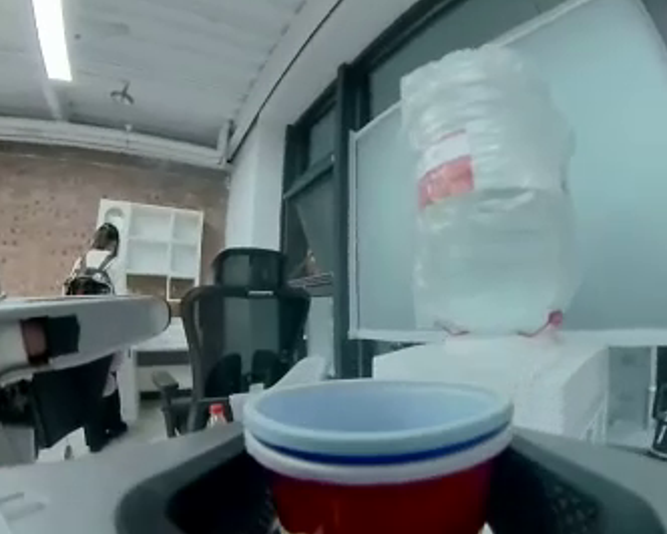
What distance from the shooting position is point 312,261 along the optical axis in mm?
2310

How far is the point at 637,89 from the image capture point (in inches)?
21.54

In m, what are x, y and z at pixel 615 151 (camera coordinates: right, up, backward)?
(0.815, 0.357, -0.628)

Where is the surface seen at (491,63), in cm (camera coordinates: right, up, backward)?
(22.8, 31.6, -37.0)

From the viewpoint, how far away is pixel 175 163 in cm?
316.3

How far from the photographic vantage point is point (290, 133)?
270.3 centimetres

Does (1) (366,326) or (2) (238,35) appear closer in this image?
(1) (366,326)

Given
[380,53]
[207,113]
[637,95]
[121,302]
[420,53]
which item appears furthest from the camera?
[207,113]

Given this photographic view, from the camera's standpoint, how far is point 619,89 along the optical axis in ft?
1.957

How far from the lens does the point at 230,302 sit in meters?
1.067

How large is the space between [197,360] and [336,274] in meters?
0.924

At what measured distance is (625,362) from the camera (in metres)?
0.614

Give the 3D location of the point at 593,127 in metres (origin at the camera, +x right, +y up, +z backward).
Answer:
(0.789, 0.451, -0.682)

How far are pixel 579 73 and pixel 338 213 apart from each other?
135.9cm

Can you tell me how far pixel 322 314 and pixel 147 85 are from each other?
8.341ft

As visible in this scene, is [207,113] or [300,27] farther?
[207,113]

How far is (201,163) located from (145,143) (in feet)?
2.106

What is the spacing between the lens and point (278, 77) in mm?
2157

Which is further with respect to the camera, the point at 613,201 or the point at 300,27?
the point at 300,27

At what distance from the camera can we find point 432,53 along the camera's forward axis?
1.411 m

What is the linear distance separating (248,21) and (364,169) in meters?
1.421

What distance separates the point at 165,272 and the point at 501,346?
10.218ft

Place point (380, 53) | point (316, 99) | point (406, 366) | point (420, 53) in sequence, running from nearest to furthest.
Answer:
point (406, 366), point (420, 53), point (380, 53), point (316, 99)
